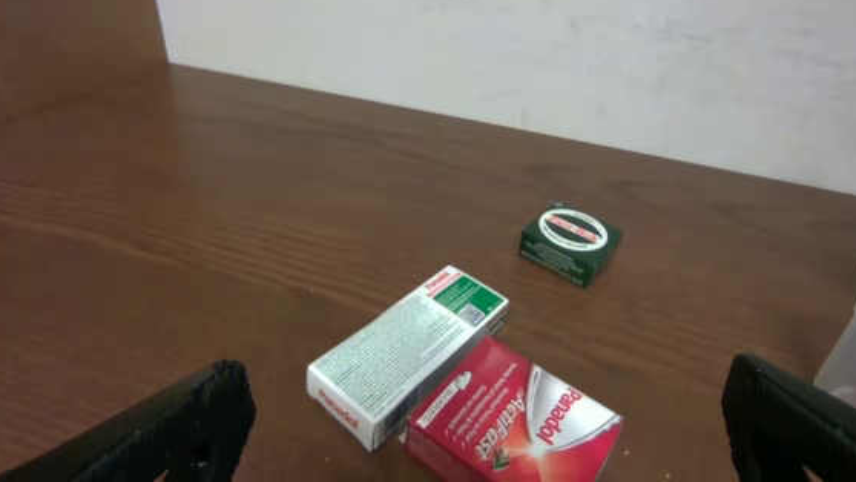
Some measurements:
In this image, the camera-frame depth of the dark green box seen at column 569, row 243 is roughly 15 inches.
